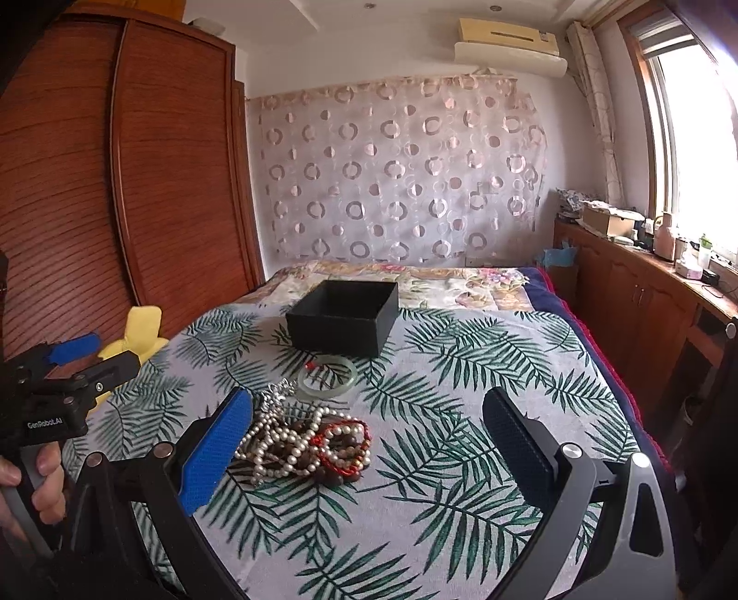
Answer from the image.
- What's the distance to the point at (371, 246) from the camera position?
- That's 2.236 m.
- Tell which is farther away: the point at (132, 296) or the point at (421, 516).
- The point at (132, 296) is deeper.
- depth check: the point at (498, 497) beyond the point at (548, 112)? (Y/N)
- N
- Can you tell me which is farther away, the point at (437, 180) or the point at (248, 526)?
- My answer is the point at (437, 180).
